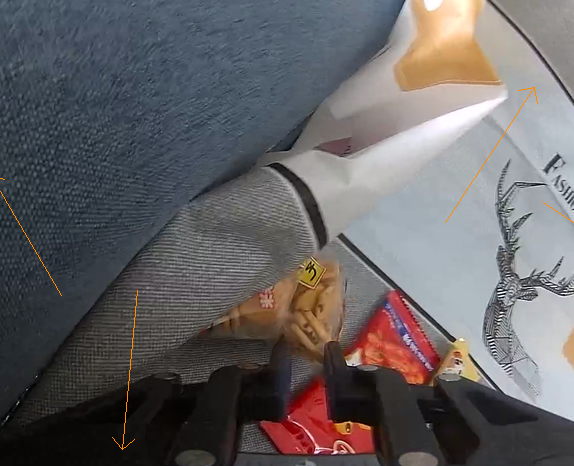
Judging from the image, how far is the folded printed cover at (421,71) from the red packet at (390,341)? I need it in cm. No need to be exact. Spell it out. seventeen centimetres
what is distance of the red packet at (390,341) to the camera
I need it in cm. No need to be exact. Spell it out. twenty-four centimetres
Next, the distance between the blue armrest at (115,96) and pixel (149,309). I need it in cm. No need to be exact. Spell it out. eight centimetres
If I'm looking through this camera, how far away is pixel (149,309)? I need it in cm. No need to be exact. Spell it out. twelve centimetres
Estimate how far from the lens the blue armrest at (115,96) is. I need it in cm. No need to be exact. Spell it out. seven centimetres
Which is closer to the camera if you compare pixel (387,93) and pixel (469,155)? pixel (387,93)
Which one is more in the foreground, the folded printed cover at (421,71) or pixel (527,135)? the folded printed cover at (421,71)
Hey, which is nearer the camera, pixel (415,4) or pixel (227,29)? pixel (227,29)
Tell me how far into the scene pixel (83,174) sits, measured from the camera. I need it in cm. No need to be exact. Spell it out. six centimetres
